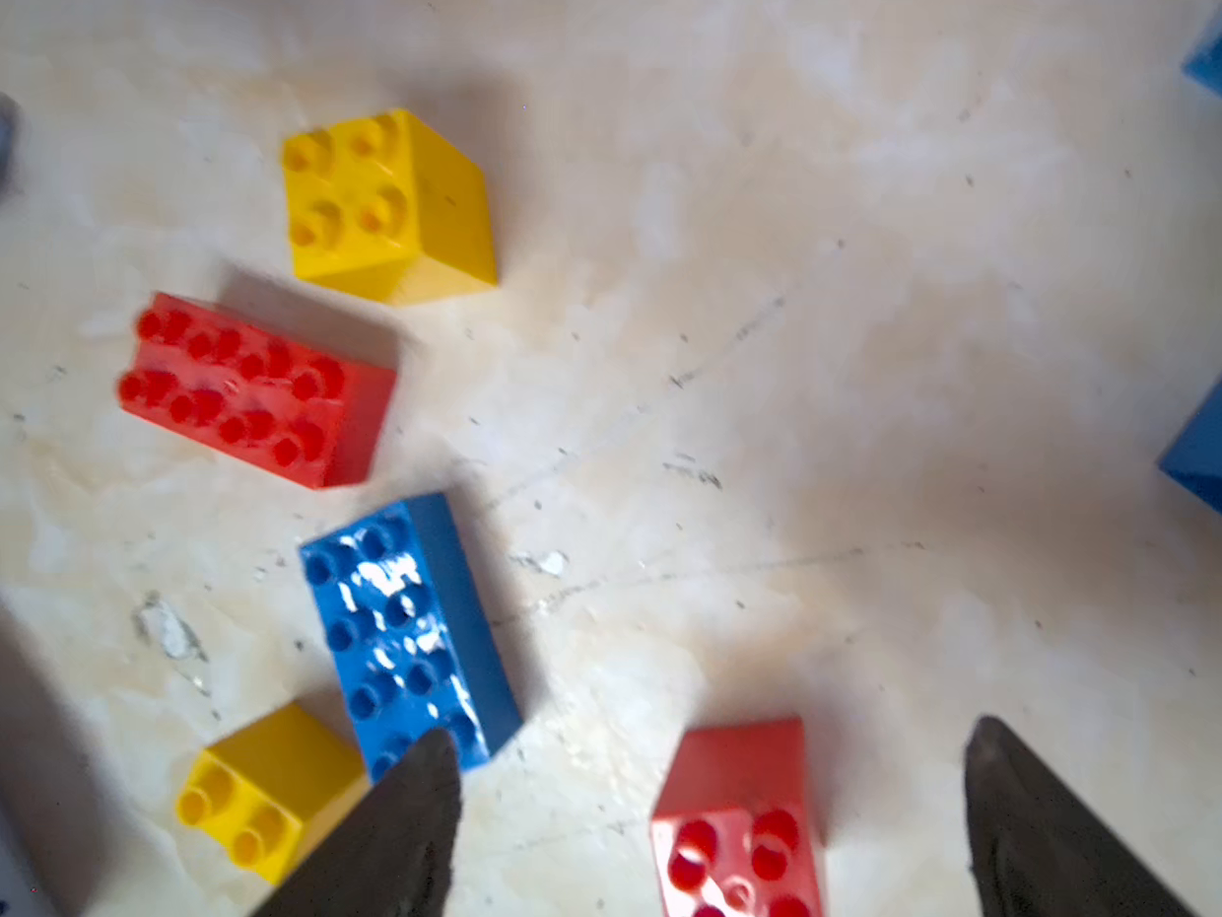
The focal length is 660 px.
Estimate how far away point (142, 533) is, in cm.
19.6
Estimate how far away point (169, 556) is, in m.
0.195
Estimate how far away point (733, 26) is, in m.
0.178
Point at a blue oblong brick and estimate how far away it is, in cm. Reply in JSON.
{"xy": [407, 626], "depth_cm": 16.0}
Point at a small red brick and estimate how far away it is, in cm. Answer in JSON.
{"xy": [736, 852], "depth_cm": 13.1}
